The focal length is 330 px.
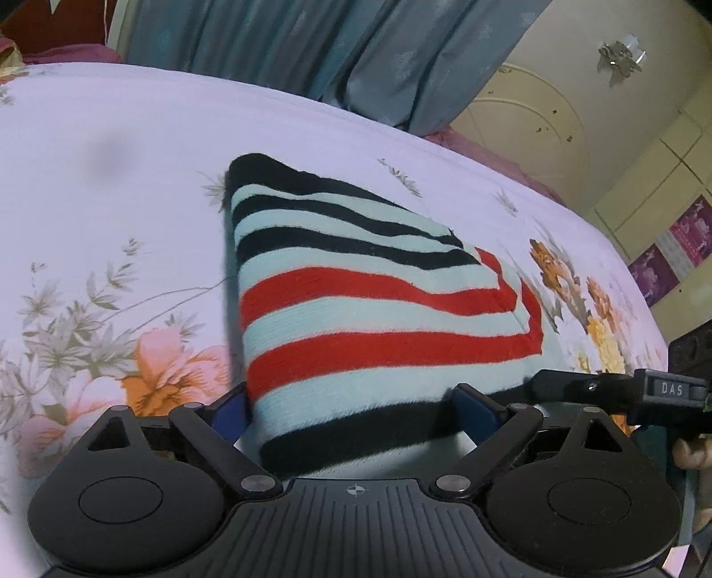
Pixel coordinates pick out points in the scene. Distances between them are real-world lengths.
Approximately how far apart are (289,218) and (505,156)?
1.84m

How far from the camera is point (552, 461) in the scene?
0.06 meters

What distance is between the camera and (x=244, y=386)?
12.8cm

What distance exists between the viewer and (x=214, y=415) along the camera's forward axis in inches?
3.77

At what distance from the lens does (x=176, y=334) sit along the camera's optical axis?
14.6cm

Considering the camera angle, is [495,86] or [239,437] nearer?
[239,437]

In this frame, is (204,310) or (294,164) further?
(294,164)

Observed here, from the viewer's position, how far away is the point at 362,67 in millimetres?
1064

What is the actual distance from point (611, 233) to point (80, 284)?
2889 millimetres

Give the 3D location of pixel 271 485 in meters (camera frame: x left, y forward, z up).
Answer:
(0.018, 0.062, -0.038)

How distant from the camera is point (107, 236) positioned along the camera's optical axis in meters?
0.15

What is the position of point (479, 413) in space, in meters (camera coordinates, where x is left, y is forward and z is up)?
(-0.045, 0.111, -0.039)

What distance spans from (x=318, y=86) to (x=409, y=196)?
1.15 metres

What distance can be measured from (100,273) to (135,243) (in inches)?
1.11

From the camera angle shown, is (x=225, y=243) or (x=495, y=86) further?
(x=495, y=86)

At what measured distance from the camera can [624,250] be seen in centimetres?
188.7

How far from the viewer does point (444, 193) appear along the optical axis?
0.36m

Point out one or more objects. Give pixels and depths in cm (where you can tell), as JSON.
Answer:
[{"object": "floral bedsheet", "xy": [111, 178], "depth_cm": 16.6}, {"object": "small folded knit garment", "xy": [356, 285]}]
